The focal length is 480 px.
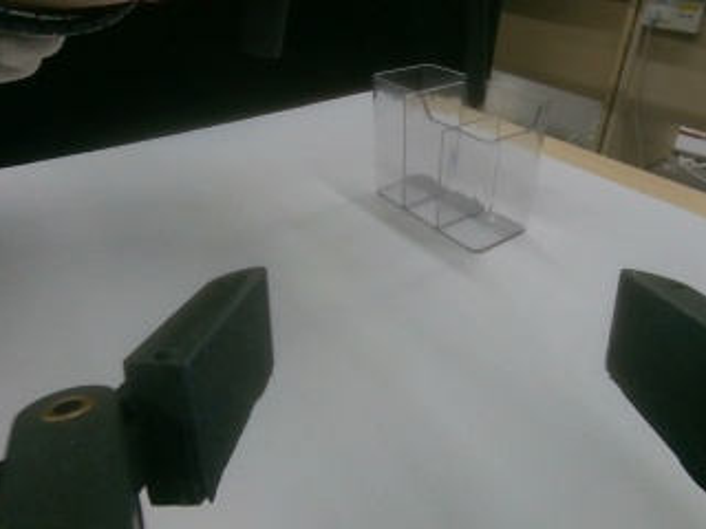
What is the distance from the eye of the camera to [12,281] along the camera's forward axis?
1.121 feet

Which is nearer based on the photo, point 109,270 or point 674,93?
point 109,270

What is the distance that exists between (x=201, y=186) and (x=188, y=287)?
0.15m

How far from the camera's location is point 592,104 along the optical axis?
1628 millimetres

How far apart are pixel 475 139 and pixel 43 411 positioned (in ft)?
0.93

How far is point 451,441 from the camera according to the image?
226mm

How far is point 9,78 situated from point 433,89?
0.27 metres

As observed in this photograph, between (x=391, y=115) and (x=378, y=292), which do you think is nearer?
(x=378, y=292)

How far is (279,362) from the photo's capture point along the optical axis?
10.71 inches

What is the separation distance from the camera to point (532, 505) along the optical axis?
0.20 meters

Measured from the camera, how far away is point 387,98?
364 millimetres

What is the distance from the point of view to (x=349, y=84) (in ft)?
2.83

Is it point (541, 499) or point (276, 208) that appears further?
point (276, 208)

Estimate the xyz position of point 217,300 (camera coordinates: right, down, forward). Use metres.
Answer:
(-0.023, 0.006, 0.083)

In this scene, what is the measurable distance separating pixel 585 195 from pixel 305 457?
33.8 cm

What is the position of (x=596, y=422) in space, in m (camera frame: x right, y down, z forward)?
(0.122, 0.079, 0.229)

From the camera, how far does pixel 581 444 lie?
0.22m

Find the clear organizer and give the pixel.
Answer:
[460, 155]
